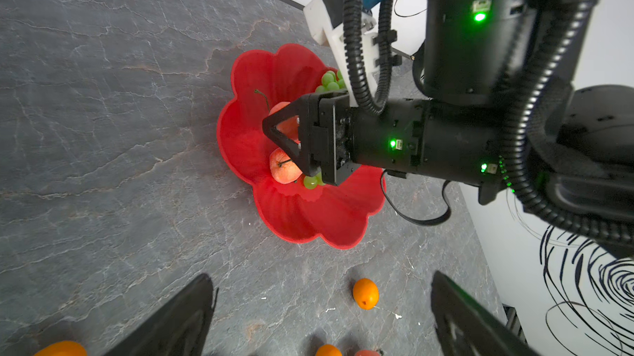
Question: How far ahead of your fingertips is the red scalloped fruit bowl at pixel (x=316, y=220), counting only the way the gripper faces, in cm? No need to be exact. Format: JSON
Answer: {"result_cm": 16}

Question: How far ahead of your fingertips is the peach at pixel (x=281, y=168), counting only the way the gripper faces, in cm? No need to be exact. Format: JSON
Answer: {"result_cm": 17}

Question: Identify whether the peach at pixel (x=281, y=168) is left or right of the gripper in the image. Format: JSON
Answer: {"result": "left"}

